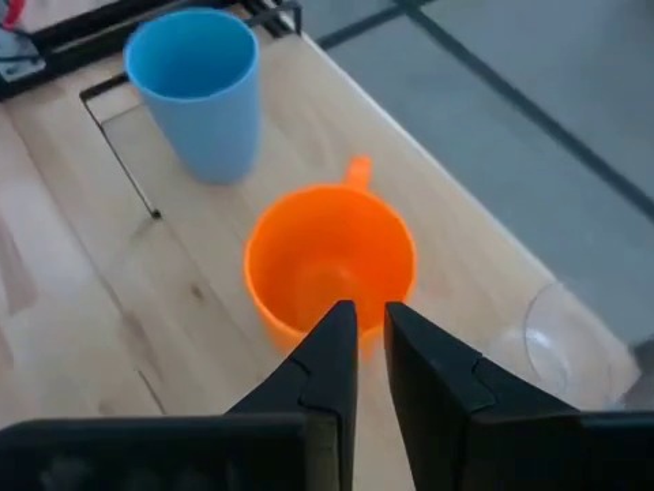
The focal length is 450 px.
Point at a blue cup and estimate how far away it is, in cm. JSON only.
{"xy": [194, 48], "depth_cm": 29.3}
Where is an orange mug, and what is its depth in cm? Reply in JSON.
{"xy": [330, 253], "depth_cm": 28.4}
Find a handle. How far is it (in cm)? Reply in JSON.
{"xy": [357, 179], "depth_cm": 25.9}
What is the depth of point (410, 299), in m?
0.310
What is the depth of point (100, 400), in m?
0.408
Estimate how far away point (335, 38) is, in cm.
191.0
